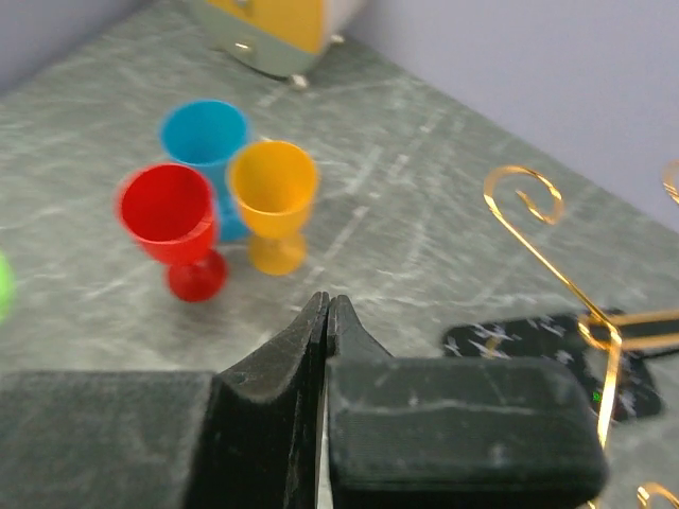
- I'm trying to figure out the layout here. Is the red plastic goblet on the left or the right of the yellow cup in the photo?
- left
- Would the gripper's fingertips be past the red plastic goblet after a 14 centimetres push forward? Answer yes or no.
- no
